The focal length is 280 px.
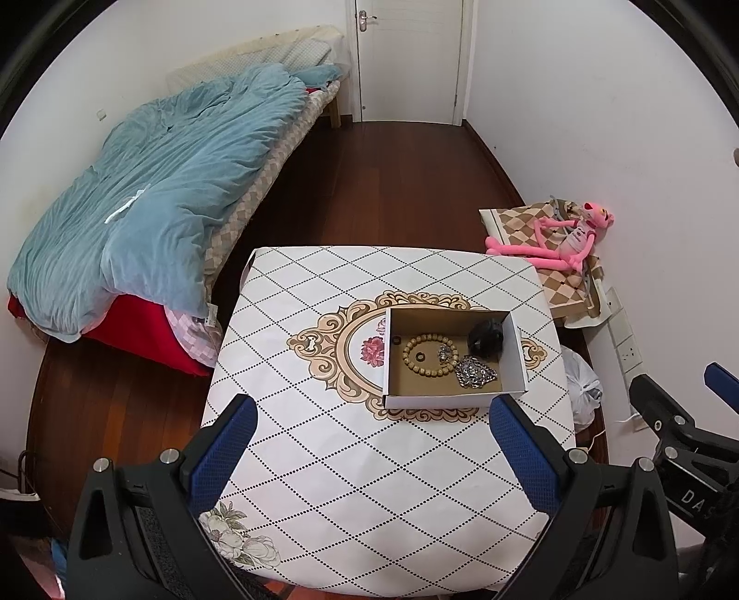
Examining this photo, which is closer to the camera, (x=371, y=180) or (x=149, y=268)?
(x=149, y=268)

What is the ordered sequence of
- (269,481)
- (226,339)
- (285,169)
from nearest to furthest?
(269,481)
(226,339)
(285,169)

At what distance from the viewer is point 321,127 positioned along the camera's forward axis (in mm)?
2001

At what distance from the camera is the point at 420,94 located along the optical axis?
1.786 meters

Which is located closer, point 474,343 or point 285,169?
point 474,343

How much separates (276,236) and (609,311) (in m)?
1.355

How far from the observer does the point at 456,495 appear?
0.300 m

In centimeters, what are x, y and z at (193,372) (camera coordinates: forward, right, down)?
(65.1, -48.3, 16.1)

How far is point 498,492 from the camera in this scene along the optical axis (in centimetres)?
29.6

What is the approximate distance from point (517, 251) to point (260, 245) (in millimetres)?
1054

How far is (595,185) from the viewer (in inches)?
26.04

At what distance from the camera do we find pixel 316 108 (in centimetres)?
117.6

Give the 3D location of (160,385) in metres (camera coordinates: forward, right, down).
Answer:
(0.832, -0.800, 0.272)

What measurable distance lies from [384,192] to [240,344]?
1.223 m

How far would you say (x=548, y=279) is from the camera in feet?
2.530

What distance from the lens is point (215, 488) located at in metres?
0.068

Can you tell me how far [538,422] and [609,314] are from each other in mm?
605

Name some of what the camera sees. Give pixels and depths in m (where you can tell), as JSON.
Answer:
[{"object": "wooden bead bracelet", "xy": [427, 354]}, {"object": "pink plush toy", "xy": [559, 240], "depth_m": 0.835}, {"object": "blue duvet", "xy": [162, 194], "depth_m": 0.434}, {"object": "patterned table", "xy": [351, 471], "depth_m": 0.325}, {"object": "open cardboard box", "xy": [434, 400], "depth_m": 0.324}, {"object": "black watch", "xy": [485, 338], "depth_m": 0.371}]
